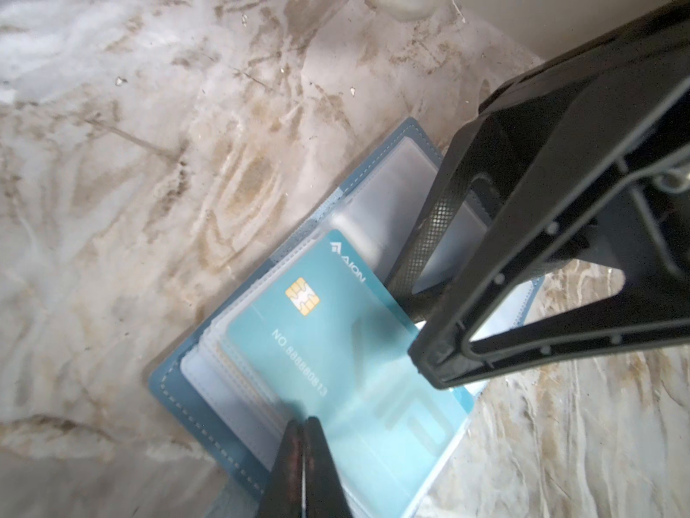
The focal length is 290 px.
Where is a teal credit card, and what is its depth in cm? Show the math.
Location: (323, 335)
Opposite edges: (278, 279), (432, 471)
Size in the image = sqrt((432 - 278)^2 + (471 - 279)^2) = 246 px
Physical size ≈ 8.6 cm
Distance from the camera = focal length * physical size / size in the image = 290 * 8.6 / 246 = 10.1 cm
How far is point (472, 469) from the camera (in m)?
0.12
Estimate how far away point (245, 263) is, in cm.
11.4
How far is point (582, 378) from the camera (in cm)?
15.5
